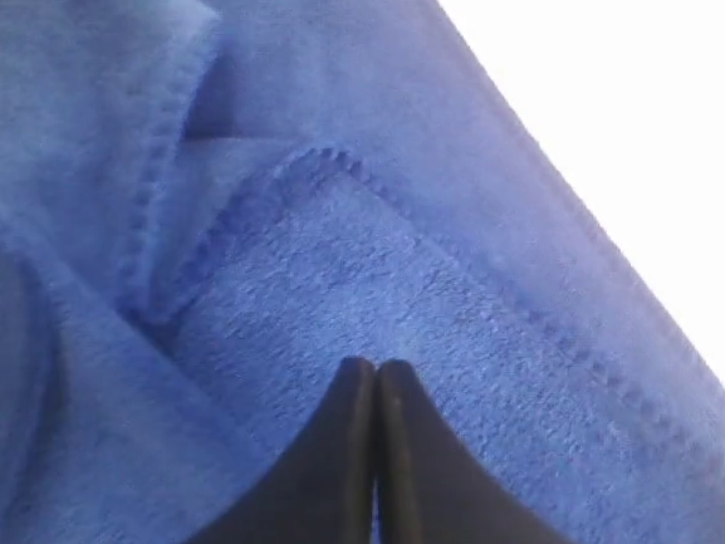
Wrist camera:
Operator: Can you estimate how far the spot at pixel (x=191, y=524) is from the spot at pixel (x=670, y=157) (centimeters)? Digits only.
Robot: 14.4
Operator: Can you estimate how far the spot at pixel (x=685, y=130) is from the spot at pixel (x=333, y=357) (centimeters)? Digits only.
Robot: 11.2
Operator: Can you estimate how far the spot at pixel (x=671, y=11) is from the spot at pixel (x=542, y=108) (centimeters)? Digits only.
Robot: 4.6
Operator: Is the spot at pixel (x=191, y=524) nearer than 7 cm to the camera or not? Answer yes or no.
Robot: No.
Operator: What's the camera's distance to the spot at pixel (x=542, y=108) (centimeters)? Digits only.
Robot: 16.0
